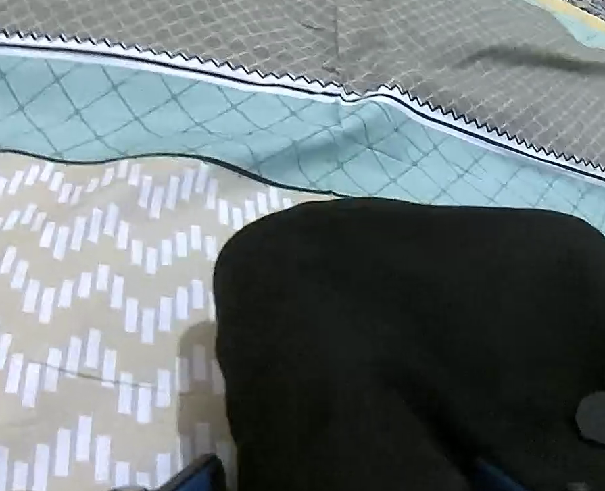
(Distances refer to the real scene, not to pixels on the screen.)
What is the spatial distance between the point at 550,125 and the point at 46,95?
345mm

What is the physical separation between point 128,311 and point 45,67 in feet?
0.552

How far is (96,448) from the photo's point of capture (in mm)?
134

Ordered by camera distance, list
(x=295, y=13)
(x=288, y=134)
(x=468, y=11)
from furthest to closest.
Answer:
(x=468, y=11), (x=295, y=13), (x=288, y=134)

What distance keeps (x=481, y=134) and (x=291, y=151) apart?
14.3cm

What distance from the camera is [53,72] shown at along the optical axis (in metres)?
0.248

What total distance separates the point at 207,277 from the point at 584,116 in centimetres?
34.8

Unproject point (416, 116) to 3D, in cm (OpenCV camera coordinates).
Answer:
(6.9, -8.4, 30.9)

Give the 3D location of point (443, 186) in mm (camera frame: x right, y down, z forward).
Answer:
(84, -38, 296)

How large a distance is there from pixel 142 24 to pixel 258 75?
80 mm

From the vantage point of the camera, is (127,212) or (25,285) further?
(127,212)

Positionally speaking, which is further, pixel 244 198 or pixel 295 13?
pixel 295 13

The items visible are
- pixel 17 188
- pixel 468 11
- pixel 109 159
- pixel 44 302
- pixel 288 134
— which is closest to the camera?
pixel 44 302

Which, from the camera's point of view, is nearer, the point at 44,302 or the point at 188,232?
the point at 44,302

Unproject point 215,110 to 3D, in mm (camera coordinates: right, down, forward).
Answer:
(-48, -75, 268)

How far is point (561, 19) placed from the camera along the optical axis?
1.512ft

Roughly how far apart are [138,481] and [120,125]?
0.600 ft

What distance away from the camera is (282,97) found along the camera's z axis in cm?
28.4

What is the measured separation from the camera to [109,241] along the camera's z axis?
194mm

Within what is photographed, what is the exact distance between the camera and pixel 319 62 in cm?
30.7

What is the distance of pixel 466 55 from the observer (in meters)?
0.357

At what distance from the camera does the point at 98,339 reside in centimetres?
16.1

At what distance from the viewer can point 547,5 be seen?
475 mm
